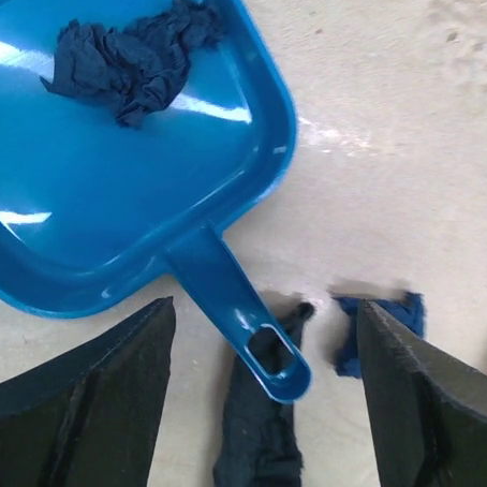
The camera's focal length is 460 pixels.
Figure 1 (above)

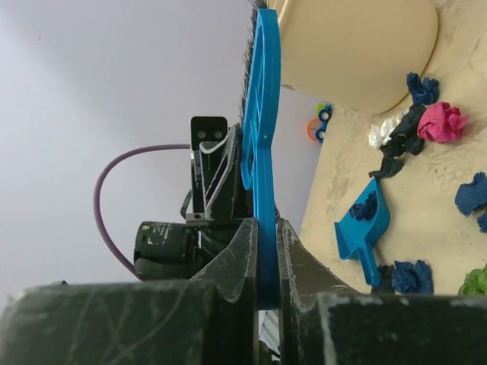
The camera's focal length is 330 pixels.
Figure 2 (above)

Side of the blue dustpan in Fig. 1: left.
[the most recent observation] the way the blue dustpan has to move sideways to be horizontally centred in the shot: left.
